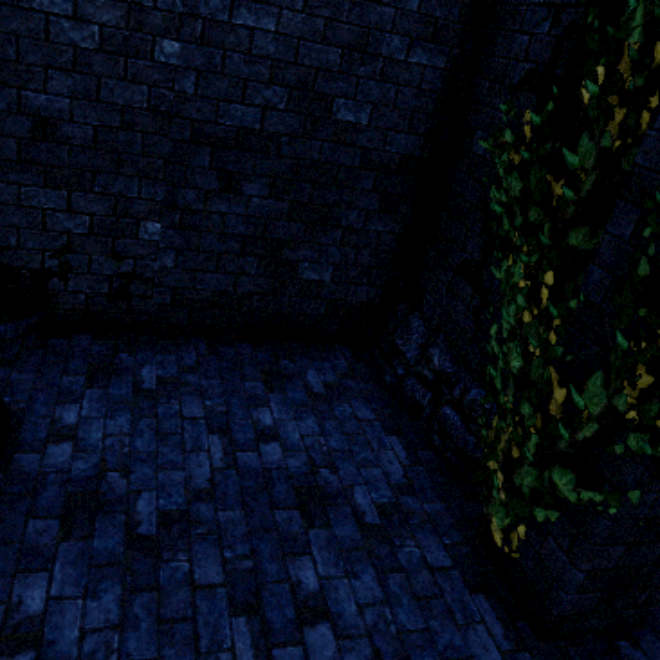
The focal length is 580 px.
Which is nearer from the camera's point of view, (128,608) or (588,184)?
(128,608)

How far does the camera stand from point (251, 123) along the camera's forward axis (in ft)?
15.6

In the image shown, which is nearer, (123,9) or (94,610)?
(94,610)

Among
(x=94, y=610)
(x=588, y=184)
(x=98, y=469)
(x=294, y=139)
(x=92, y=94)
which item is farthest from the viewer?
(x=294, y=139)

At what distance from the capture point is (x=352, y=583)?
361cm

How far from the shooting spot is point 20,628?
9.59 ft

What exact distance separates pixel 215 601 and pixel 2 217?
3.45 meters

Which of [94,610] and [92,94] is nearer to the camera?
[94,610]

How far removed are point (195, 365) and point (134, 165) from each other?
1835 mm

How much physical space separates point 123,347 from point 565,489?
3811mm

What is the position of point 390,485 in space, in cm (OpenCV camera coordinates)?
(44, 115, 444)

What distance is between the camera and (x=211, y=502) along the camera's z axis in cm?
391

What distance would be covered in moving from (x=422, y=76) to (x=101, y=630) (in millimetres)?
4663

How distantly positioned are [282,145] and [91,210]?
173cm

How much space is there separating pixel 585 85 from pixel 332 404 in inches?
124

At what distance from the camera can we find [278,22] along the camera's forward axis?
4421mm

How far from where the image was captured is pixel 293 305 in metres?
5.78

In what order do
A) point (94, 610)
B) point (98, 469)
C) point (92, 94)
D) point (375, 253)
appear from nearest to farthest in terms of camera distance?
point (94, 610), point (98, 469), point (92, 94), point (375, 253)

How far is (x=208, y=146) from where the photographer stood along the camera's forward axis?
477cm

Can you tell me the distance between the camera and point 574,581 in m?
3.33

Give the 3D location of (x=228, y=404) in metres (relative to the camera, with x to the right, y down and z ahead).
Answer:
(-0.86, 0.61, 4.85)

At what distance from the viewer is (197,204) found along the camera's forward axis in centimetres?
500

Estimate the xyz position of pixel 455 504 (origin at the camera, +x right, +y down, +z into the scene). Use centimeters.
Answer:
(92, 127, 443)
